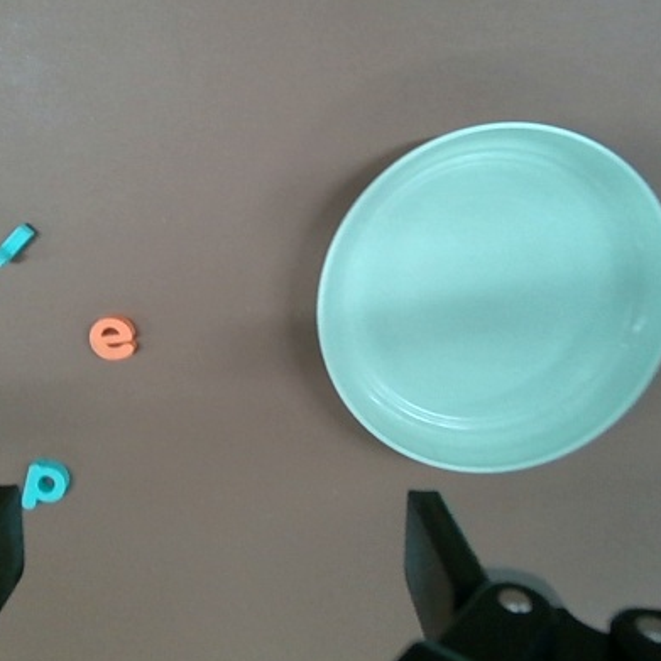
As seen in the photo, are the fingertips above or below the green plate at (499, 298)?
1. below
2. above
1
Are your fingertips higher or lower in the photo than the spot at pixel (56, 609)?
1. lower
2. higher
2
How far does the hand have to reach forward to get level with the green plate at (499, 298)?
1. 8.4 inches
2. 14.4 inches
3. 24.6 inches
1
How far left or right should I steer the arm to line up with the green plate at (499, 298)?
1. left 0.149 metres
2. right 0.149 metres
2
